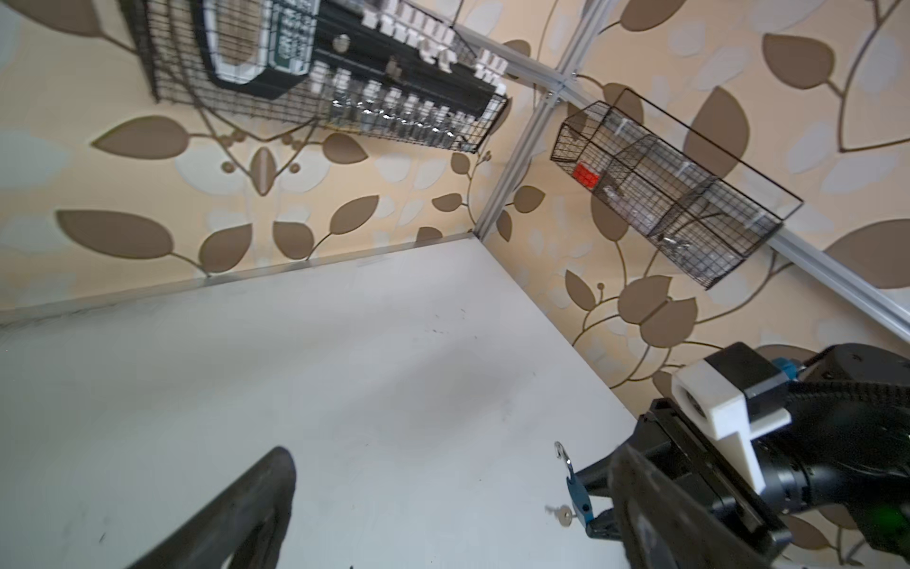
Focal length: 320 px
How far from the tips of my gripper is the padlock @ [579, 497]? 6.8 inches.
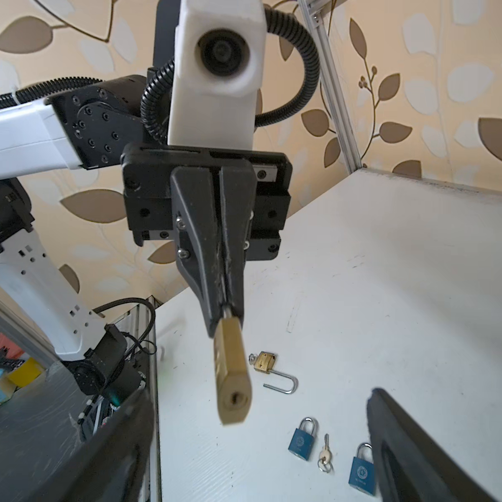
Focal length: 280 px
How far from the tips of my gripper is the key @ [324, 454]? 11.8 inches.
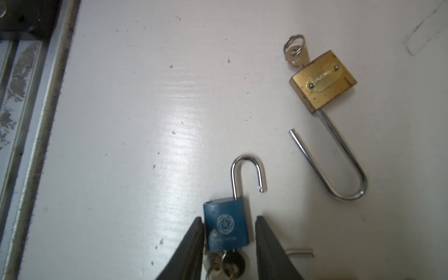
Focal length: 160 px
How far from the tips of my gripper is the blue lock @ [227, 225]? 0.2 inches.
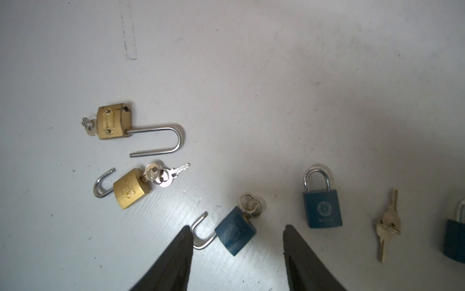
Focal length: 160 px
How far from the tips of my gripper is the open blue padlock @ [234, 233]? 1.4 inches.
